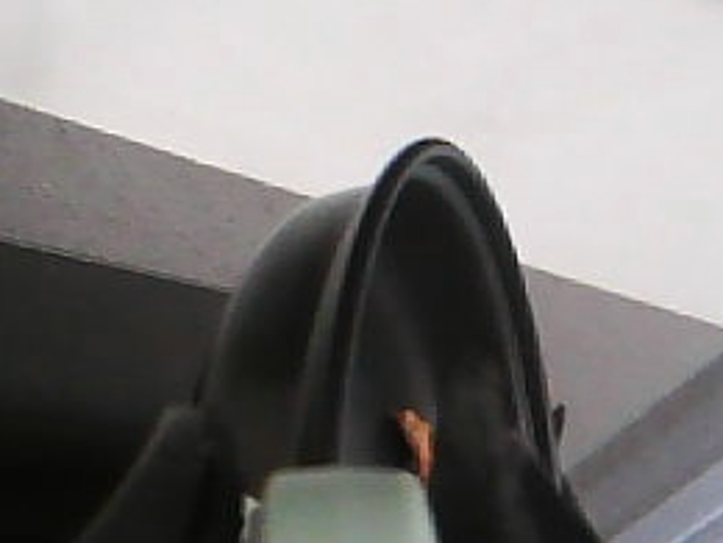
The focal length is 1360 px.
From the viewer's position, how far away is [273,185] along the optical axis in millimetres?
791

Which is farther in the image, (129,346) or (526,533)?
(129,346)

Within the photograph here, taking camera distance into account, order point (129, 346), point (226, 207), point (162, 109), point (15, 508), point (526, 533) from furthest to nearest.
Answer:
point (226, 207), point (162, 109), point (129, 346), point (15, 508), point (526, 533)

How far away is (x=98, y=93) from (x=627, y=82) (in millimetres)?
338

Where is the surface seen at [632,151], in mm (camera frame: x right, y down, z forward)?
(181, -80, 908)

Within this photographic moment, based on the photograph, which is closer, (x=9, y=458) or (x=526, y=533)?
(x=526, y=533)

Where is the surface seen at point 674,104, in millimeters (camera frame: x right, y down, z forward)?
(203, -108, 882)

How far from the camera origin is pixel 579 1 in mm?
761

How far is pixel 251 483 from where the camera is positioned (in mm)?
154

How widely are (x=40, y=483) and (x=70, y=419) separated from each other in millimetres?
43

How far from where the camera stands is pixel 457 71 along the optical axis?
770 millimetres

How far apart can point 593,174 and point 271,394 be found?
76.7 centimetres

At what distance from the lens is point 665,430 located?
0.97 metres

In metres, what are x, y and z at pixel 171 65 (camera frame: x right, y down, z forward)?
(-0.096, -0.104, 0.682)

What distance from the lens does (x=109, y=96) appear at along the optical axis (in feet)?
2.25

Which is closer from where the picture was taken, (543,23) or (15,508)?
(15,508)

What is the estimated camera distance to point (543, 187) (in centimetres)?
90.1

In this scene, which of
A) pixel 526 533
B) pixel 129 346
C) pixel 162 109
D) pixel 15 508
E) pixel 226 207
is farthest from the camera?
pixel 226 207

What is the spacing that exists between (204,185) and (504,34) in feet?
0.62

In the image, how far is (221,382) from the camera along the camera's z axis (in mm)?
178

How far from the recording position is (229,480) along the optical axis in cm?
11.4

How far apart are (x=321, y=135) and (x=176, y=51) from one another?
0.398 feet

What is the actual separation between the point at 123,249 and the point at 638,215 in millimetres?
445
